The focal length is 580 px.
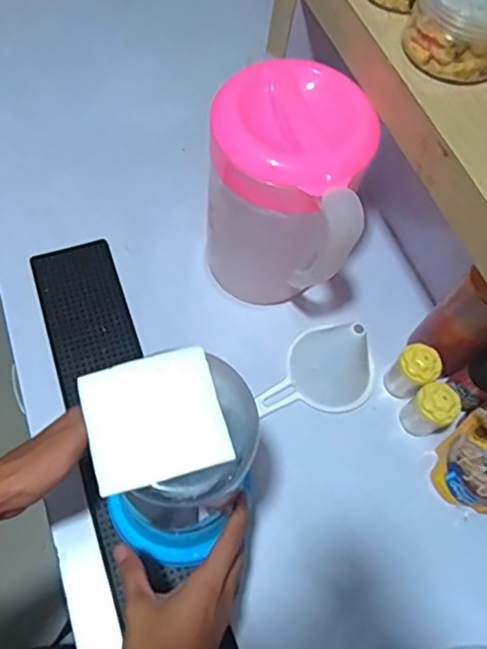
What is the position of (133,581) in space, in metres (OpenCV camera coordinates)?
(-0.086, 0.198, 0.455)

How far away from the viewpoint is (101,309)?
69.9cm

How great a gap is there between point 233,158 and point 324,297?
9.88 inches

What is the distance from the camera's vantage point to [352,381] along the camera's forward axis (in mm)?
681

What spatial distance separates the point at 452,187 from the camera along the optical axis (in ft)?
1.558

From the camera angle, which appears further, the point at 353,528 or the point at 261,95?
the point at 353,528

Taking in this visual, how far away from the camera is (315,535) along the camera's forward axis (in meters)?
0.613

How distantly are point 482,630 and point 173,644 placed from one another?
0.337 meters

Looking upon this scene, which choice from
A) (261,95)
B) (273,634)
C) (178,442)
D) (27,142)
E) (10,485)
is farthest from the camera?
(27,142)

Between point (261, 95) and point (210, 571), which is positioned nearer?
point (210, 571)

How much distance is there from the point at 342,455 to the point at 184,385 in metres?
0.344

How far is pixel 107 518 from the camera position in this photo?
23.07 inches

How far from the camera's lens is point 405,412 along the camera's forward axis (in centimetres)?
66.5

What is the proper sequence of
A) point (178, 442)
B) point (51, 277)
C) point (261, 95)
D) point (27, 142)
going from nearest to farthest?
point (178, 442)
point (261, 95)
point (51, 277)
point (27, 142)

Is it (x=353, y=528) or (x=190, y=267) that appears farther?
(x=190, y=267)

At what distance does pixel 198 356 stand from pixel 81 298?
362mm

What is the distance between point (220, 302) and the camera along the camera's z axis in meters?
0.714

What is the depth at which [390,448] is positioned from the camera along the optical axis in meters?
0.701

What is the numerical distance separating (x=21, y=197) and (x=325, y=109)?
51.1 cm

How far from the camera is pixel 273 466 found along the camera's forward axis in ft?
2.089

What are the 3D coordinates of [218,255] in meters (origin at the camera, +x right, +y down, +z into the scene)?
(-0.030, -0.082, 0.678)

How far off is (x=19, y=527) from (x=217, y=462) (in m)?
1.018

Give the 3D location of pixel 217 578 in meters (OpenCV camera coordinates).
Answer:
(-0.020, 0.189, 0.445)
